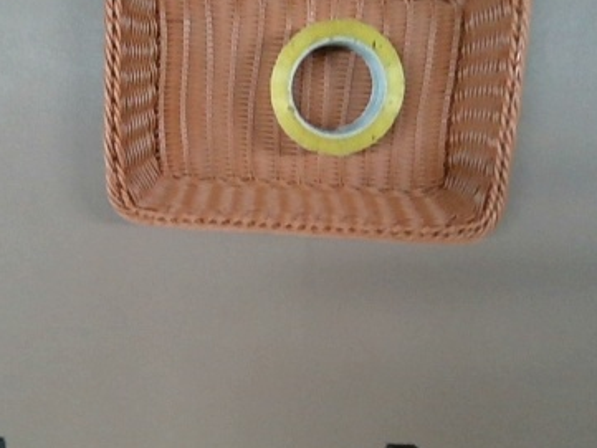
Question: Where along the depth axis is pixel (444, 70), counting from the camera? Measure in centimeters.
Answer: 60.6 centimeters

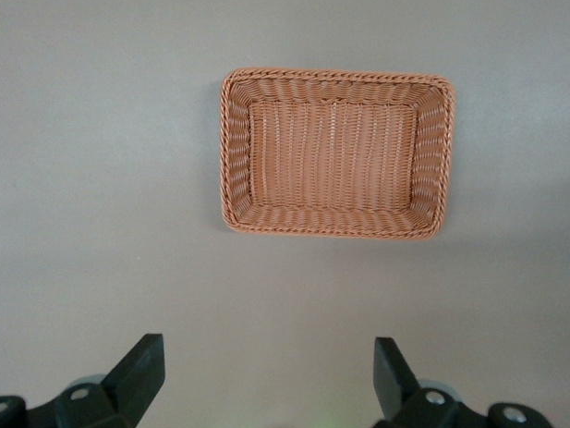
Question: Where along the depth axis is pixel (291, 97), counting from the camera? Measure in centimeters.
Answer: 57.8 centimeters

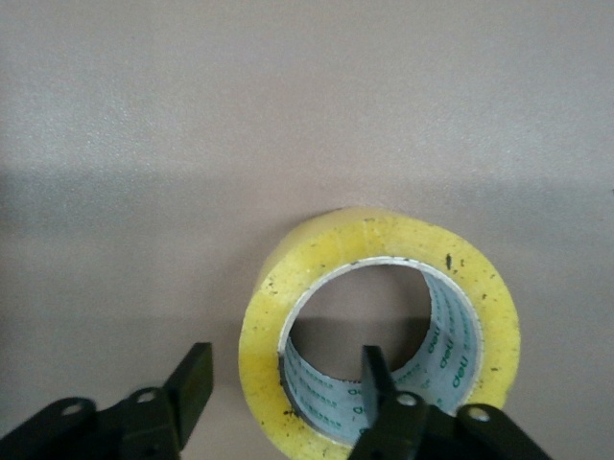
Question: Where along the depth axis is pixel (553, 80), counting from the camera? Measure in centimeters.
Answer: 17.4 centimeters

